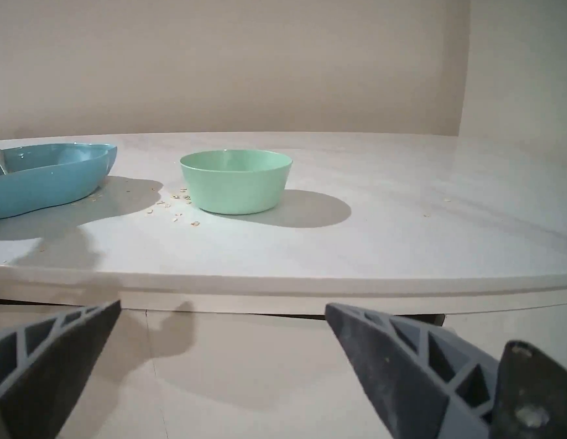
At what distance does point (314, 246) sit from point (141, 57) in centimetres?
108.8

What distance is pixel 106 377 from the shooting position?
0.769 feet

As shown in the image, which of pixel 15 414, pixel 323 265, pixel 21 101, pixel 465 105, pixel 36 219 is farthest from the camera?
pixel 465 105

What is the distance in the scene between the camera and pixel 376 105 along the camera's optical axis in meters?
1.209

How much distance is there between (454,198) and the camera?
16.48 inches

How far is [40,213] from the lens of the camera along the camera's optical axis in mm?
291

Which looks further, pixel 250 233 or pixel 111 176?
pixel 111 176

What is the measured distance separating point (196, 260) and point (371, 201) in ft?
0.770

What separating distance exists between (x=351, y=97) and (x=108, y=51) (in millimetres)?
895

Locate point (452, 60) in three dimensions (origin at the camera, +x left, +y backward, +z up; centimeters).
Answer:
(-65.1, -118.3, 59.8)

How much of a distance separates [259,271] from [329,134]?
83.5 cm

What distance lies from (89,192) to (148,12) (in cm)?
94.8

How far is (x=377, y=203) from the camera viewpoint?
1.258 ft

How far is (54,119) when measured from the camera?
104.1 centimetres

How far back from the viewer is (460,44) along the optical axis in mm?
1163

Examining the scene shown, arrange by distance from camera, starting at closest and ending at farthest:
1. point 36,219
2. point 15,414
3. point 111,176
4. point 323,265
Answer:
point 15,414, point 323,265, point 36,219, point 111,176

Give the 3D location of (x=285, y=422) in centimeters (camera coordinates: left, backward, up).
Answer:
(-0.6, -26.9, -17.9)

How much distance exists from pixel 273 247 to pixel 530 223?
1.001 feet

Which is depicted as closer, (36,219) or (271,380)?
(271,380)

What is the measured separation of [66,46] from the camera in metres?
0.954

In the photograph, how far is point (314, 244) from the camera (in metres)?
0.274

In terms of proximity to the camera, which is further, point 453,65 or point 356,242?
point 453,65

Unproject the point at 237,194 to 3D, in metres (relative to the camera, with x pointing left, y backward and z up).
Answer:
(0.042, -0.301, 0.024)
